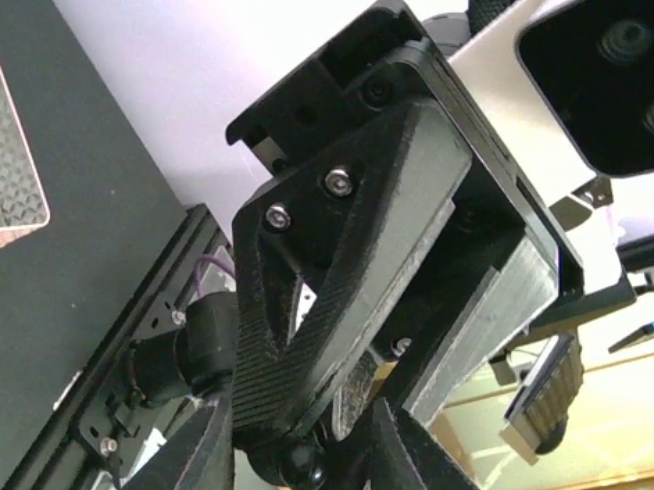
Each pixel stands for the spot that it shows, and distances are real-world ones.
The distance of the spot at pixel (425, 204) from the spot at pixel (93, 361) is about 446 mm.
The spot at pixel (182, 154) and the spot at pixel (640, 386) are 2718 mm apart.
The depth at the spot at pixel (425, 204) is 113 mm.
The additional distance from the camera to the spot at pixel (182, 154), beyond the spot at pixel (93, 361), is 257 mm.
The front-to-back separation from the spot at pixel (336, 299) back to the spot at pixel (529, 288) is 30 mm.
